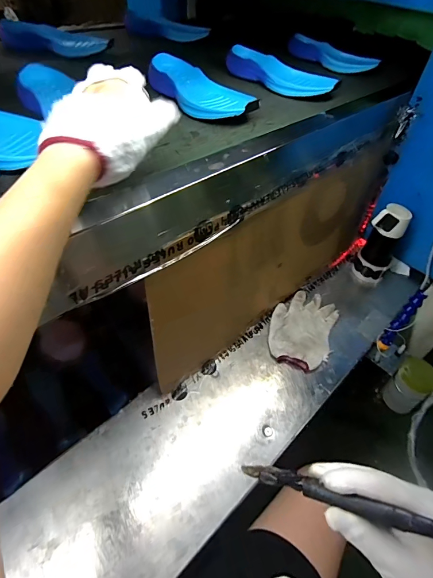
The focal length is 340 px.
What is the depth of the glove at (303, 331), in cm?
75.2
